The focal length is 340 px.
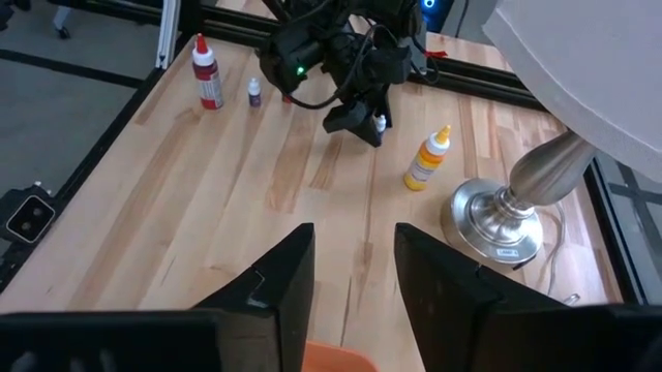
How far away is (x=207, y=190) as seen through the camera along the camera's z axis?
1.487 ft

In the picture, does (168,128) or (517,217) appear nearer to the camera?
(517,217)

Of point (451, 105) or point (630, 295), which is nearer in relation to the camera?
point (630, 295)

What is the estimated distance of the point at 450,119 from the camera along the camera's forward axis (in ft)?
1.949

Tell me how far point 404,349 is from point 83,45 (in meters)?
2.256

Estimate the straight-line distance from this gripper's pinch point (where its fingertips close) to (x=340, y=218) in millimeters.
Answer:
347

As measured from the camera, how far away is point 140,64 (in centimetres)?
180.5

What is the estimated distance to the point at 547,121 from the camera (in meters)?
0.626

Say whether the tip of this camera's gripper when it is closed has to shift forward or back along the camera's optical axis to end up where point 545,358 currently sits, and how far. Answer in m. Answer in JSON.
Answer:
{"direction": "back", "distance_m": 0.062}

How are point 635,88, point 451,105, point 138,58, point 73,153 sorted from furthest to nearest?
point 138,58
point 73,153
point 451,105
point 635,88

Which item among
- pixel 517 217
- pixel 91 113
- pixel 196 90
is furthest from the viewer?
pixel 91 113

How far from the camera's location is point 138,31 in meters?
1.961

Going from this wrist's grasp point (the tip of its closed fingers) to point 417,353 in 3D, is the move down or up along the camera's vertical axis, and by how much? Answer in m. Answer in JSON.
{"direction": "down", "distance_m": 0.169}

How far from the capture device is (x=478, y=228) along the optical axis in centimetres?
43.1

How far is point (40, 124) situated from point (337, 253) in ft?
5.685

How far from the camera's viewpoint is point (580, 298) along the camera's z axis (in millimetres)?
434

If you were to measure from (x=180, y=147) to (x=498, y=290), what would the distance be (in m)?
0.495

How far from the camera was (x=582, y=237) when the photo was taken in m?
0.488

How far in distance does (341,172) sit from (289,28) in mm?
206

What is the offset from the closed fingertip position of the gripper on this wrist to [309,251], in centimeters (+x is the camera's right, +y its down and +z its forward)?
(-1.6, -0.1, -2.2)

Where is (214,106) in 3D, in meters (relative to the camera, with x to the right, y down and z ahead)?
(-0.181, -0.123, 0.532)

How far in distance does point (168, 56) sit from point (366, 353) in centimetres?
55.8

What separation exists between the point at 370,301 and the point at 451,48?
0.571m

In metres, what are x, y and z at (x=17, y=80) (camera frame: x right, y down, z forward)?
(-1.528, -0.512, 1.635)

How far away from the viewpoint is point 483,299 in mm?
63

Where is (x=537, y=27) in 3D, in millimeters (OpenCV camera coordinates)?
(129, -97, 206)

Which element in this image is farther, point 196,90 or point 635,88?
point 196,90
